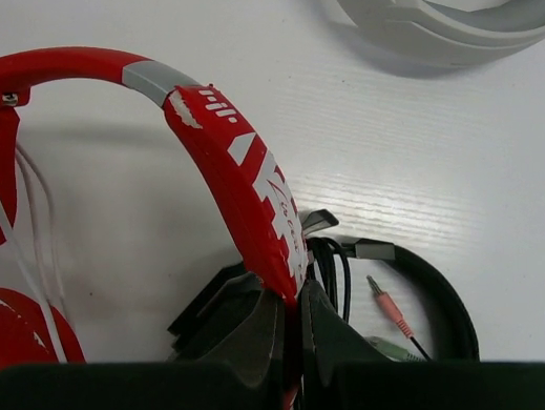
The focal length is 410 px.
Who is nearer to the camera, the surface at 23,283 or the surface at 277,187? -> The surface at 277,187.
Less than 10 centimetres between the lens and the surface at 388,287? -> No.
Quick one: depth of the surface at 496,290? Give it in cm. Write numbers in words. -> Twenty-eight centimetres.
